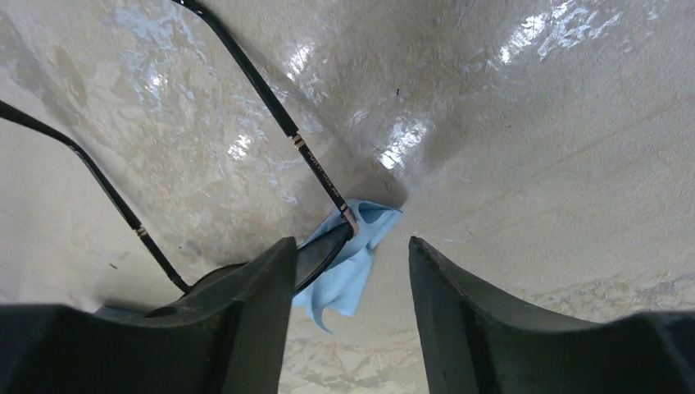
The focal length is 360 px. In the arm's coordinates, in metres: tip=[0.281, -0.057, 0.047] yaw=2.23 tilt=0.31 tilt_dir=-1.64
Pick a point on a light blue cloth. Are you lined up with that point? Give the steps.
Light blue cloth: at (352, 263)
Where the gripper would land: (366, 216)
Offset right in the image ≈ -0.008 m
Offset up in the image ≈ -0.036 m
Image right, in the arm's axes = (cos(yaw), sin(yaw)) = (cos(2.23), sin(2.23)) = (-0.612, 0.790)
Image up, in the arm's axes = (-sin(yaw), cos(yaw)) = (-0.790, -0.612)
Move = offset right * image right + offset up * image up = -0.008 * (-0.612, 0.790) + (-0.036) * (-0.790, -0.612) = (0.033, 0.016) m
Goal = tip + move = (0.281, -0.057) + (0.033, 0.016) = (0.314, -0.041) m
Distance to move = sqrt(0.033^2 + 0.016^2) = 0.037 m
Lined up (within 0.02 m)? 0.037 >= 0.02, so no
